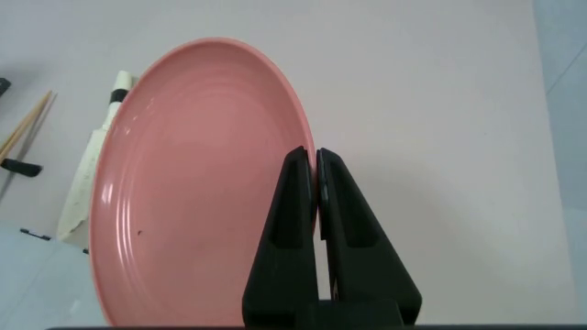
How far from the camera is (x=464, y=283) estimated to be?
0.243 metres

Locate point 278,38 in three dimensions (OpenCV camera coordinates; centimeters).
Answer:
(-1.6, -18.4, 43.4)

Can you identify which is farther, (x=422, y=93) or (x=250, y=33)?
(x=250, y=33)

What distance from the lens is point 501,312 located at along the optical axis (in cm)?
22.9

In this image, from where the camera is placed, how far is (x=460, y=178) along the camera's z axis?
28.4 cm

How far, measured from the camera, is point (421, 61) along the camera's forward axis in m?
0.360

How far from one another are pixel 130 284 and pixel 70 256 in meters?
0.235

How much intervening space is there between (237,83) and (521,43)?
1.200 feet

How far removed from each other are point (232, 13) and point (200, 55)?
37.9cm

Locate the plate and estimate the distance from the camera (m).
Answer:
(192,183), 0.172 m

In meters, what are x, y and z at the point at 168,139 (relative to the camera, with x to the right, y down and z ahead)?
(-0.073, -0.016, 0.182)

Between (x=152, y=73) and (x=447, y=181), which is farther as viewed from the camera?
(x=447, y=181)

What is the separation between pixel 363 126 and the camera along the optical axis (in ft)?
1.096

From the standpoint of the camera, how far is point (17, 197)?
1.302 feet

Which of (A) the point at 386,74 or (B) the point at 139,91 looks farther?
(A) the point at 386,74

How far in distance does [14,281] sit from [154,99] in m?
0.346

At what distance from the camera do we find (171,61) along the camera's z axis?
171 mm

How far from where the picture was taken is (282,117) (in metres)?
0.140
